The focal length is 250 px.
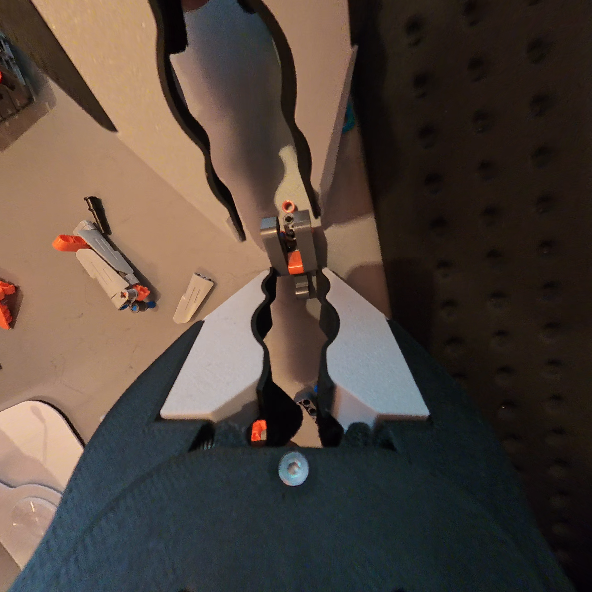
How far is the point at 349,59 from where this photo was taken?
0.076 m

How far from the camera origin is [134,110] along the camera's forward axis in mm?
74

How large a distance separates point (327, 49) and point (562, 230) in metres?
0.135

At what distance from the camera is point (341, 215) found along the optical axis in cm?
15.1

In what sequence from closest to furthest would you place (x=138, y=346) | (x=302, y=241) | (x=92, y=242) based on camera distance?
(x=302, y=241) → (x=92, y=242) → (x=138, y=346)

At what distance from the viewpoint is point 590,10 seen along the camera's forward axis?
0.102m

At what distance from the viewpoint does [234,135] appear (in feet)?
0.489

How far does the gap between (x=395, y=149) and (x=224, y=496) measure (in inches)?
5.83

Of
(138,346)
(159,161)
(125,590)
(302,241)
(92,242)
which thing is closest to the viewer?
(125,590)

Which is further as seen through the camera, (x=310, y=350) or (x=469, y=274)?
(x=310, y=350)

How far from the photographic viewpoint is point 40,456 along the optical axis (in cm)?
22.5

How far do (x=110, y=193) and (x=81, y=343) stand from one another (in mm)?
120

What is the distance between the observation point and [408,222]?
13.0cm

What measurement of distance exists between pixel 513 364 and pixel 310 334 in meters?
0.115

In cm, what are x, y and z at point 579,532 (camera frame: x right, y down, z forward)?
(17.5, 14.6, 15.3)

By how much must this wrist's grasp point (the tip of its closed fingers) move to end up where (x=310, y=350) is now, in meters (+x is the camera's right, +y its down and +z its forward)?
(0.010, 0.053, 0.021)

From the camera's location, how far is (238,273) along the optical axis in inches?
6.61

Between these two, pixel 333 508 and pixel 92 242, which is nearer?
pixel 333 508

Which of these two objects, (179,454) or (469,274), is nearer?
(179,454)

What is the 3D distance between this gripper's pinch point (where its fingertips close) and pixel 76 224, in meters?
0.160

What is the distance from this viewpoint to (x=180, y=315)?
17.2 centimetres

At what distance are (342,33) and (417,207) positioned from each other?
0.261 feet

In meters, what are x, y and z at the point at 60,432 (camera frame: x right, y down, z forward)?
(-0.205, 0.119, 0.216)

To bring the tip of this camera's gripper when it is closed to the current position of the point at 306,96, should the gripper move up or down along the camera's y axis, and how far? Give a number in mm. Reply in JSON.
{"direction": "up", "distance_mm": 49}

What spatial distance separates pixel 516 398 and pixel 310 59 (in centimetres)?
18.8

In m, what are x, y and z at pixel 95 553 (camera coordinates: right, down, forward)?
(-0.032, 0.041, 0.039)

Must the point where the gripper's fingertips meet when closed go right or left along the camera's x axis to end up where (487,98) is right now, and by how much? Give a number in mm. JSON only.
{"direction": "right", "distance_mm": 86}
